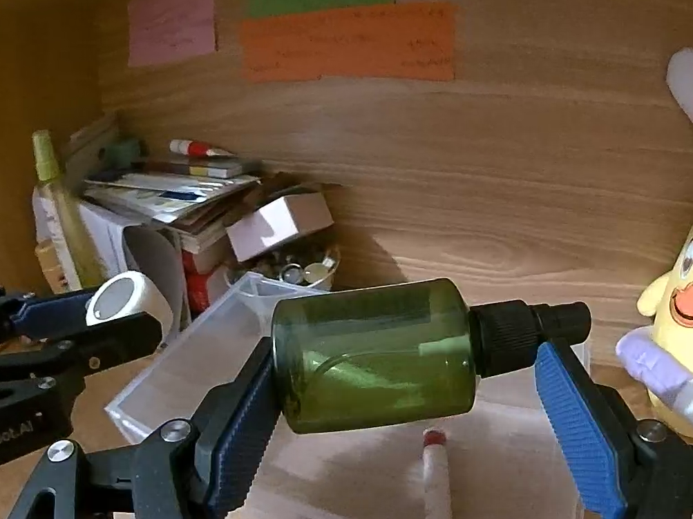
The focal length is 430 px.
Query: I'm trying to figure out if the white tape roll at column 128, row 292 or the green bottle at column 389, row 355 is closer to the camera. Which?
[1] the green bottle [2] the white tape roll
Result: 1
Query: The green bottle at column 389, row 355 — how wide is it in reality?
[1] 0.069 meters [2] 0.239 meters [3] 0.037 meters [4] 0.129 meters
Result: 3
